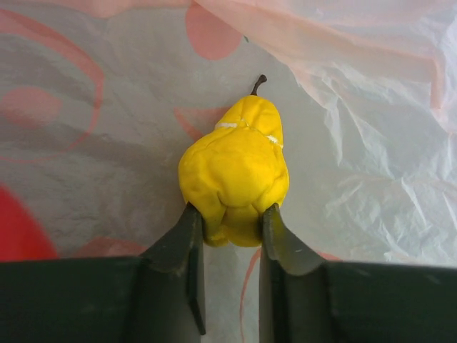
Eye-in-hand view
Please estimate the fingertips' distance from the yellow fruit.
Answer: around 0.039 m
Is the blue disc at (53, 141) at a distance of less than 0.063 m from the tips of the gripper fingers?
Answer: not found
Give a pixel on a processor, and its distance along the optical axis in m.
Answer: not visible
